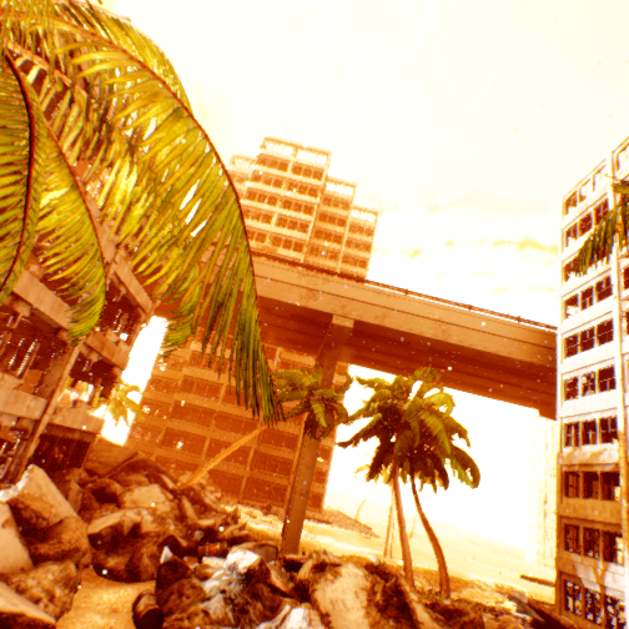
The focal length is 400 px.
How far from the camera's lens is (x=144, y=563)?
1047 cm

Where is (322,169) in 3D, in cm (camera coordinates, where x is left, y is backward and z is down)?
(-104, -5768, -2046)

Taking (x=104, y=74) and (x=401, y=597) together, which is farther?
(x=401, y=597)

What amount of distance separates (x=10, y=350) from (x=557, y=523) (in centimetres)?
3180

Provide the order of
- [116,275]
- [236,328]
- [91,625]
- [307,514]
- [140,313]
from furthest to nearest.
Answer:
[307,514] > [140,313] > [116,275] > [91,625] > [236,328]

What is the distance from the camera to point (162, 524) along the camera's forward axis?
1335 cm

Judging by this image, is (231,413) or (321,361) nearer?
(321,361)

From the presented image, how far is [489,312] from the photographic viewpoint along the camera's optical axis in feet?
106

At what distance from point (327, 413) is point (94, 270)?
21437 mm

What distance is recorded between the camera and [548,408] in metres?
40.6

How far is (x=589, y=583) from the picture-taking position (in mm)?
20881

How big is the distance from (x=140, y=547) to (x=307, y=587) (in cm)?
476

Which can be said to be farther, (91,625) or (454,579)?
(454,579)

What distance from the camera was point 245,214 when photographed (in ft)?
176

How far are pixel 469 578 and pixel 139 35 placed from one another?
1548 inches

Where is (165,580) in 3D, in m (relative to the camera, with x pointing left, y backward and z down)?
(3.64, -9.33, 6.50)

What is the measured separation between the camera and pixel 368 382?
26211 mm

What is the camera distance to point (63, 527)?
984 cm

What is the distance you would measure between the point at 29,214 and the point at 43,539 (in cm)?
1054

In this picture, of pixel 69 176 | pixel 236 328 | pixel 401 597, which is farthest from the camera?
pixel 401 597

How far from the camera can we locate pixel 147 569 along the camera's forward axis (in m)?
10.5

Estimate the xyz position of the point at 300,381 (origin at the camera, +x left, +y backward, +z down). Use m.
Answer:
(0.88, -23.35, 3.97)

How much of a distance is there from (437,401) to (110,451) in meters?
18.1
